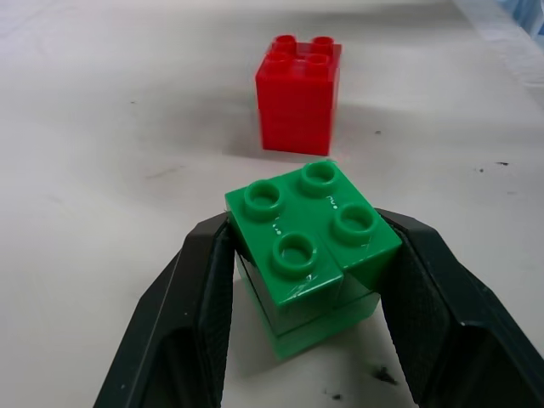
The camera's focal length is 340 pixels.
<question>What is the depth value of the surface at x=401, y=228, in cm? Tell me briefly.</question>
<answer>The camera is separated from the surface at x=401, y=228 by 8.3 cm.</answer>
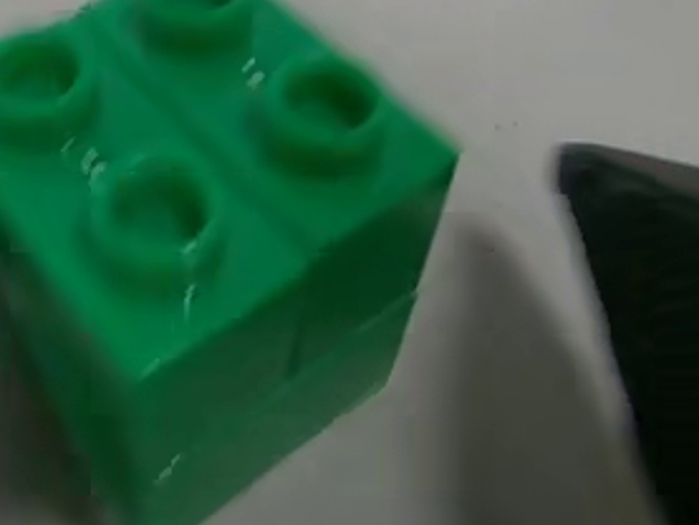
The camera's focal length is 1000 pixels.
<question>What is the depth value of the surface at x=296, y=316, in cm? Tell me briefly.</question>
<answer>The camera is separated from the surface at x=296, y=316 by 8.5 cm.</answer>
